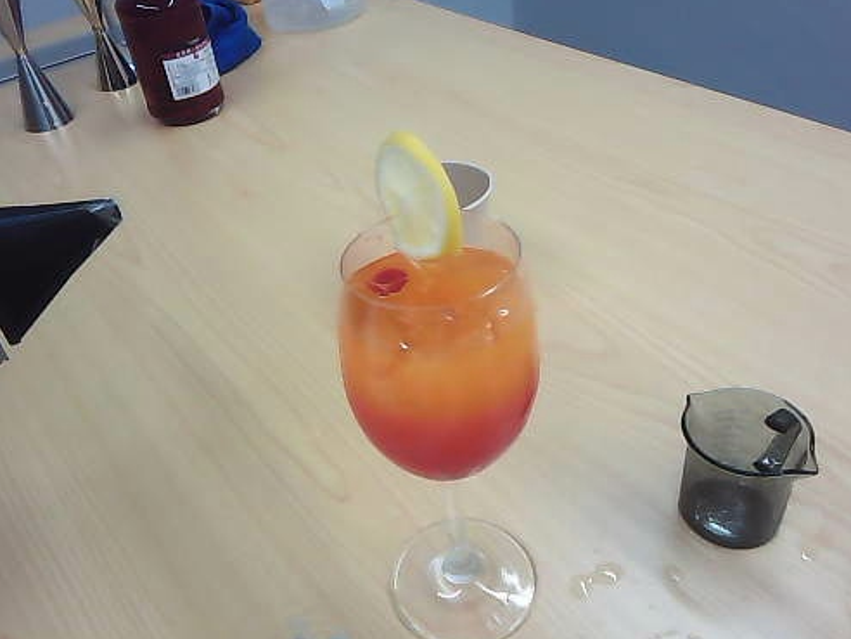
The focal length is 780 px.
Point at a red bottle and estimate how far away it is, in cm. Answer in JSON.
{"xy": [170, 42], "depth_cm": 83.2}
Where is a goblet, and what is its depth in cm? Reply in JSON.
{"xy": [438, 373], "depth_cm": 26.7}
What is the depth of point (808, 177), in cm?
65.9
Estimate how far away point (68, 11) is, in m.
1.377
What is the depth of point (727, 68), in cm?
178.4
